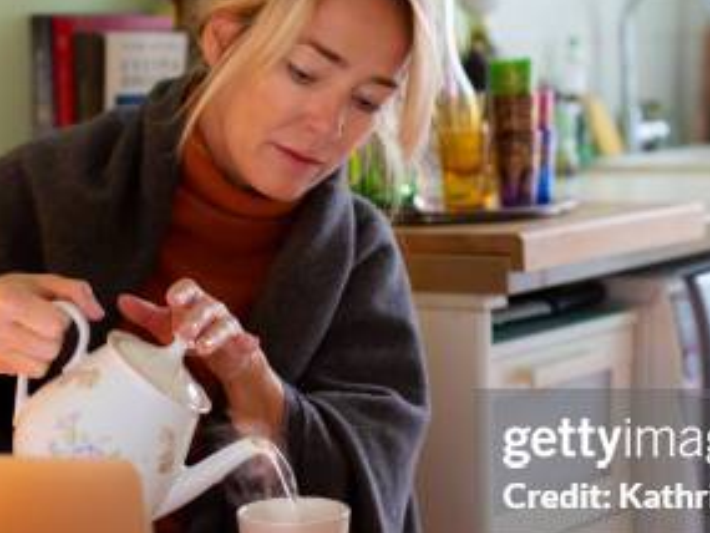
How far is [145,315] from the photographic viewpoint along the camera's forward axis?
1.48 m

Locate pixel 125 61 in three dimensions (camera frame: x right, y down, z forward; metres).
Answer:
(-0.29, -0.26, 2.38)

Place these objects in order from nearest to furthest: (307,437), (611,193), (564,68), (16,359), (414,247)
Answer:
(16,359)
(307,437)
(414,247)
(611,193)
(564,68)

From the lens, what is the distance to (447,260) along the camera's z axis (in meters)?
2.25

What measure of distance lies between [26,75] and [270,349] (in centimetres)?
79

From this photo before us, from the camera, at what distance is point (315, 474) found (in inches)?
63.1

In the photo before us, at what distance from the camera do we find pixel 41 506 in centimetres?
106

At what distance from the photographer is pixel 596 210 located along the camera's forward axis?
250cm

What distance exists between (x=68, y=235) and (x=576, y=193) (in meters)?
1.30

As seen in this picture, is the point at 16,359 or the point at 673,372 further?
the point at 673,372

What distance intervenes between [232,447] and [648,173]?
2.12 meters

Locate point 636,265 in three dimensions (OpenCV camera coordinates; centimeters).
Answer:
(39, 0, 262)

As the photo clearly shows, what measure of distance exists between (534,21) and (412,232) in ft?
4.38

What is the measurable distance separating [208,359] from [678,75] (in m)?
2.75

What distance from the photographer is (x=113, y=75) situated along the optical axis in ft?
7.77

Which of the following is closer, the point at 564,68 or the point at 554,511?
the point at 554,511

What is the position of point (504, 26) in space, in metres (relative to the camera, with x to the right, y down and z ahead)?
(0.27, -0.44, 3.40)

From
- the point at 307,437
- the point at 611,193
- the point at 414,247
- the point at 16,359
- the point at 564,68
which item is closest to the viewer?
the point at 16,359

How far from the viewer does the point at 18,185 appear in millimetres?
1810

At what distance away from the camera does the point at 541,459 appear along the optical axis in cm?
257

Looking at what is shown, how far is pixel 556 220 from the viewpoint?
2.37m

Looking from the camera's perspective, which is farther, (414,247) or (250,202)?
(414,247)

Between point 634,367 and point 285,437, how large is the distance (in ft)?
3.72
